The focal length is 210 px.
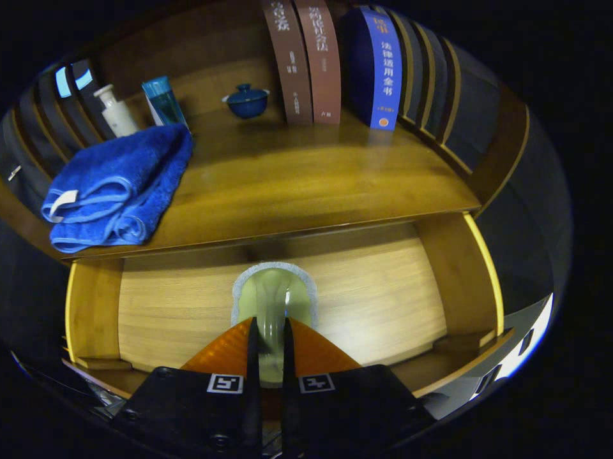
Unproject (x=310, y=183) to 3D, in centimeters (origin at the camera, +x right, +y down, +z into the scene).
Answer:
(0.4, -5.0, 19.5)

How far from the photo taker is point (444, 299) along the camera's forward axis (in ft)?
0.741

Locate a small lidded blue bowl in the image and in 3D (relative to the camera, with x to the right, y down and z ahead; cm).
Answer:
(247, 101), at (-7.6, -21.8, 24.3)

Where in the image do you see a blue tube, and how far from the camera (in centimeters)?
(163, 100), 18.6 centimeters

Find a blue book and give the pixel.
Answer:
[380, 67]

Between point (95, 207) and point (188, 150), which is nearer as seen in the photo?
point (95, 207)

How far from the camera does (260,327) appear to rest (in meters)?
0.125

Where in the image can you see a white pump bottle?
(115, 111)

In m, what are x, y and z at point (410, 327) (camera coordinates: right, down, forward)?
(0.138, 0.138, 0.214)

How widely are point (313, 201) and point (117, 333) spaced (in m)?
0.361

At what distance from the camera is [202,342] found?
0.199 meters

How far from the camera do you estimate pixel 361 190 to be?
0.190m

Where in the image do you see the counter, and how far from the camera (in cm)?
(306, 185), 19.4 cm

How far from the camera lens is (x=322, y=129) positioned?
0.260 meters

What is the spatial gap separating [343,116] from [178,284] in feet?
1.255

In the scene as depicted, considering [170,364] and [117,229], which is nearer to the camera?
[117,229]

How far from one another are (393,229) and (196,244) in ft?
0.842

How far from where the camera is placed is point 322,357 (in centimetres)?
8.3

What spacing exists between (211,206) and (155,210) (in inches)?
2.17

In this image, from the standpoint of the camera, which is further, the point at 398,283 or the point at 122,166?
the point at 398,283

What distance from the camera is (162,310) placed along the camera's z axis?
8.56 inches

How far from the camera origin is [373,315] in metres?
0.224
